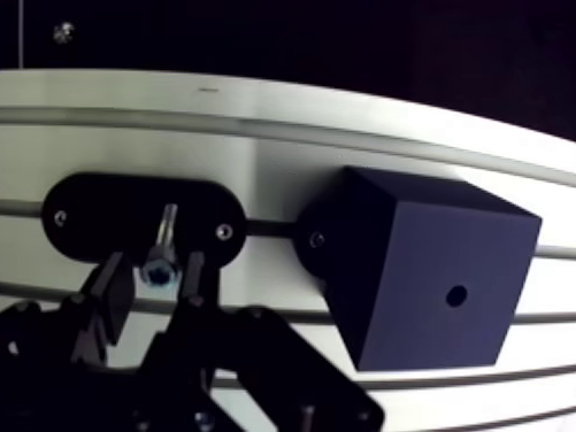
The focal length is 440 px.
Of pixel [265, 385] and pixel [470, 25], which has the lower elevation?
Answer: pixel [470, 25]
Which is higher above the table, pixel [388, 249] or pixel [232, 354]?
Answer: pixel [232, 354]
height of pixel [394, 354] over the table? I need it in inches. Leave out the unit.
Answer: 2.8
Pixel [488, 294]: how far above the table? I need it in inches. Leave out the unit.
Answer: 2.8
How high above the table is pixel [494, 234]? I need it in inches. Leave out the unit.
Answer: 2.8
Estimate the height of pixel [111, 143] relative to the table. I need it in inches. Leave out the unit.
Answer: 0.0
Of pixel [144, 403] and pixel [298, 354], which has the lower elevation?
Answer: pixel [298, 354]
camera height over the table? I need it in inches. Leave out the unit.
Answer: 8.5
